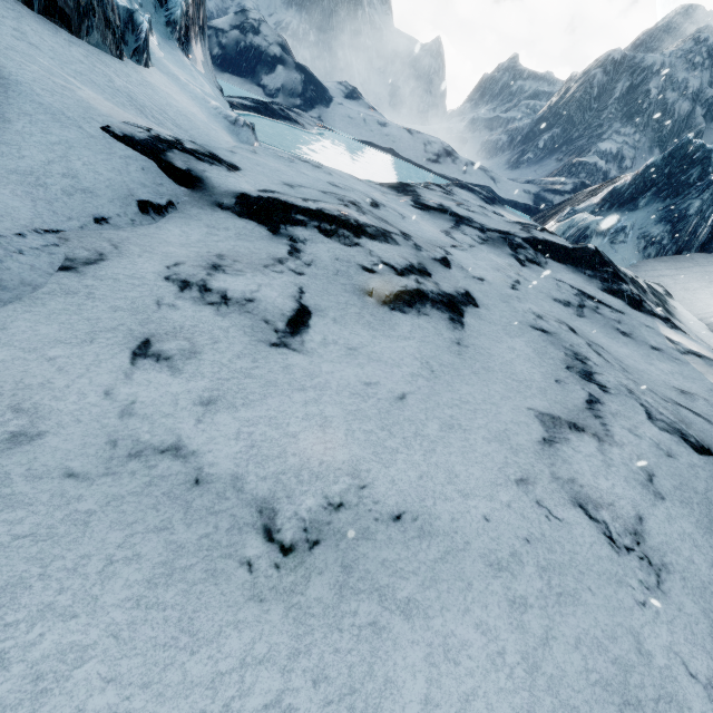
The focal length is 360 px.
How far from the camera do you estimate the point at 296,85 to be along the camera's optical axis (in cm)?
3644

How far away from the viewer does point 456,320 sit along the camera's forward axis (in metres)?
5.99

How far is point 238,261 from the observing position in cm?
466

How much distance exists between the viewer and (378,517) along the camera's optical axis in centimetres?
259

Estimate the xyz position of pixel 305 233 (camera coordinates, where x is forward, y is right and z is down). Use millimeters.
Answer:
(5973, -849, -2062)

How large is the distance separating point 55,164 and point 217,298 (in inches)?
115

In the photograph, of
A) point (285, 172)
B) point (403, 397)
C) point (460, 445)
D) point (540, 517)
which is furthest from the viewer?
point (285, 172)

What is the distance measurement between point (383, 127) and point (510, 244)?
114 feet

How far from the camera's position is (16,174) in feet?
13.3

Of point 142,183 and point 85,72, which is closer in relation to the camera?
point 142,183

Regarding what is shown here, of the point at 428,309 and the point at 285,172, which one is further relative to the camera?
the point at 285,172

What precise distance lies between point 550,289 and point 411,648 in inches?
393

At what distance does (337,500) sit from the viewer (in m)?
2.56

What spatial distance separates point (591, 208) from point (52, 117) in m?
26.3

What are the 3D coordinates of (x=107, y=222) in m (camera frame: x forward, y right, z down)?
(4.35, -3.04, -1.64)

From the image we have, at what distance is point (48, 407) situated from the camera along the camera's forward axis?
237 centimetres

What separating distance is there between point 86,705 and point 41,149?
18.9 ft

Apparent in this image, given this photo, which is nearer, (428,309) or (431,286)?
(428,309)

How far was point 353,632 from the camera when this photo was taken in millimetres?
2014

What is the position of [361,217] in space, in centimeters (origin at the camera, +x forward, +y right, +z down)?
(730, 10, -284)

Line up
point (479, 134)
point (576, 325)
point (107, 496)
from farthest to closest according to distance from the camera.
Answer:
point (479, 134)
point (576, 325)
point (107, 496)

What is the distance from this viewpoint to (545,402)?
4840 mm

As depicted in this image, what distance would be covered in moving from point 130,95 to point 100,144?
10.9ft
